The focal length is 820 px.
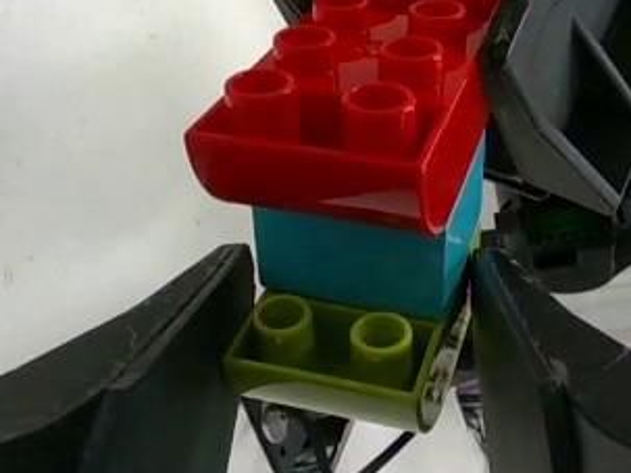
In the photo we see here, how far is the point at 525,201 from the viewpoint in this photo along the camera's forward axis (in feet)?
1.029

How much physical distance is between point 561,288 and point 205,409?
24.6 centimetres

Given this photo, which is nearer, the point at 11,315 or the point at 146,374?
the point at 146,374

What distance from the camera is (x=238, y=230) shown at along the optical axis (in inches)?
20.26

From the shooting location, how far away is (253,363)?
12.2 cm

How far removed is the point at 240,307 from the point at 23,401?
0.197 feet

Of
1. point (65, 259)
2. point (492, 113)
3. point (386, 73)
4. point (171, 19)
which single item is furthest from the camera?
point (171, 19)

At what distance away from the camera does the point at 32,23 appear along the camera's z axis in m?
0.380

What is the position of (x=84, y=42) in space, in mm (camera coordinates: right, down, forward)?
(-114, -97, 413)

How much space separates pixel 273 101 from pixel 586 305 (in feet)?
1.288

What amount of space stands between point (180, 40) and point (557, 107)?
0.366 metres

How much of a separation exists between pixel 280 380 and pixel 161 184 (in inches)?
13.39

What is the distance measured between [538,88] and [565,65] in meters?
0.017

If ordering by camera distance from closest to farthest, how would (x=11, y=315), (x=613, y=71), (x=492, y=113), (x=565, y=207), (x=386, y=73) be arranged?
(x=386, y=73)
(x=492, y=113)
(x=613, y=71)
(x=565, y=207)
(x=11, y=315)

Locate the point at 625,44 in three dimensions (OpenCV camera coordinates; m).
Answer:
(0.074, -0.046, 0.185)

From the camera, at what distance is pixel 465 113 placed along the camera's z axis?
0.119 m

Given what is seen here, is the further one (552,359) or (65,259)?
(65,259)

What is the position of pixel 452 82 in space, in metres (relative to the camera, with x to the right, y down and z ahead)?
(0.020, -0.022, 0.116)

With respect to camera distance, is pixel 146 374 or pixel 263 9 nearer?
pixel 146 374

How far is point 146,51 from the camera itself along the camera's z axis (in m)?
0.462

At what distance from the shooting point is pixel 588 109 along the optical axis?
180 millimetres

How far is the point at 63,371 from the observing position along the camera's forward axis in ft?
0.304

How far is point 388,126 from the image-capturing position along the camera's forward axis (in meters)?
0.101
